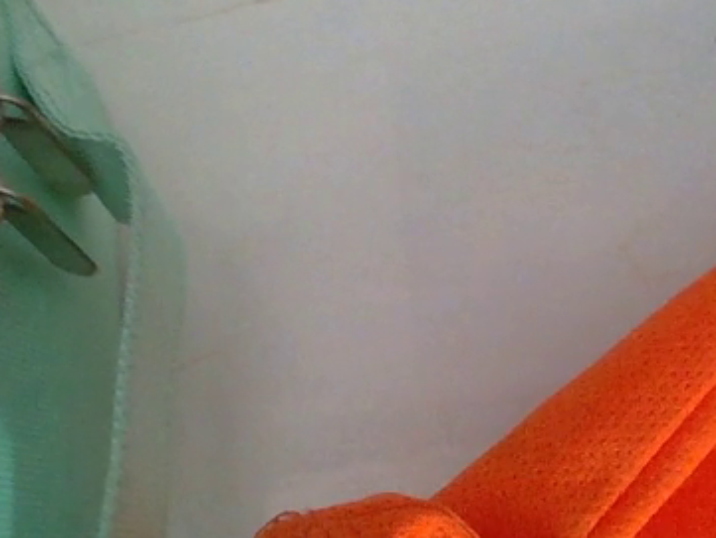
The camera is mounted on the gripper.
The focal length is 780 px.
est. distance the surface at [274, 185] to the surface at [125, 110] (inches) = 2.0
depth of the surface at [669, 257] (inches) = 7.6
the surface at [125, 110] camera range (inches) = 8.8
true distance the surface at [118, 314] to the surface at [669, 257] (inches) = 5.1
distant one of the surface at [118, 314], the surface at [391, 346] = surface at [391, 346]
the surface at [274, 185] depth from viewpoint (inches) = 8.3
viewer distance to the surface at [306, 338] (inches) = 7.6
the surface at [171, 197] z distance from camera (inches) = 8.3
